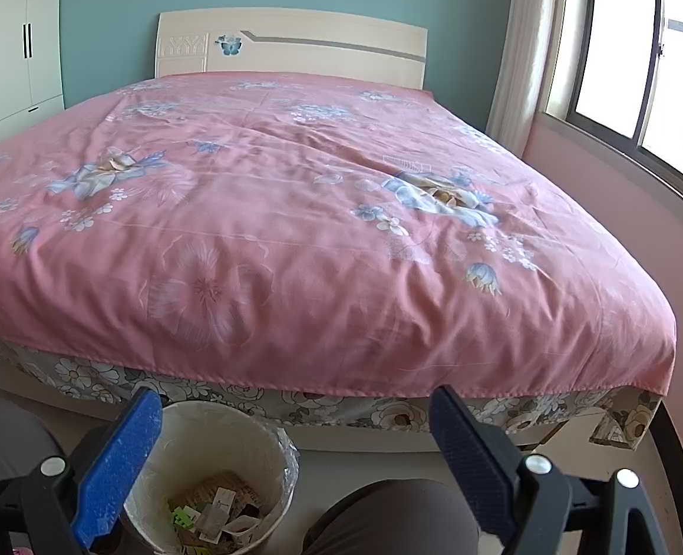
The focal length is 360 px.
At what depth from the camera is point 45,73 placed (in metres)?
1.638

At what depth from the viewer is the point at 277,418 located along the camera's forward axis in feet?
1.645

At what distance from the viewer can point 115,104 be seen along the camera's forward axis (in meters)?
1.149

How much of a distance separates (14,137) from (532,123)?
8.303 ft

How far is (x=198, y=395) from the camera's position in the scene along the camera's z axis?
48.7cm

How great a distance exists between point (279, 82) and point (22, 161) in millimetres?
1450

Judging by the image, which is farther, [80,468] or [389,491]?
[389,491]

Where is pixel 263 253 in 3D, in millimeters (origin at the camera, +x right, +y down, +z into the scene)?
(-87, -27, 396)

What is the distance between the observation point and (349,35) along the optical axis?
194.5 cm

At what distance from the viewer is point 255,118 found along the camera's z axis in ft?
3.042

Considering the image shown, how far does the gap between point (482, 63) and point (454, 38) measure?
10.38 inches

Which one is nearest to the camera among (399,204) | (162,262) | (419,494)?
(419,494)

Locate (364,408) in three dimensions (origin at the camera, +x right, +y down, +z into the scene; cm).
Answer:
(3.5, 18.2, 48.4)

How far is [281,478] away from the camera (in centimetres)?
40.2

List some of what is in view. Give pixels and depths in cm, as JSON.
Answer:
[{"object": "trash", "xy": [215, 516], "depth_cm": 51.5}, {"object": "lined bin", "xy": [213, 434], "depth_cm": 53.1}]

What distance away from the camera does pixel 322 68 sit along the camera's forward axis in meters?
2.051

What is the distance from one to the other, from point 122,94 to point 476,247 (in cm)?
174.1

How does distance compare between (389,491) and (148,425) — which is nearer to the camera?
(148,425)
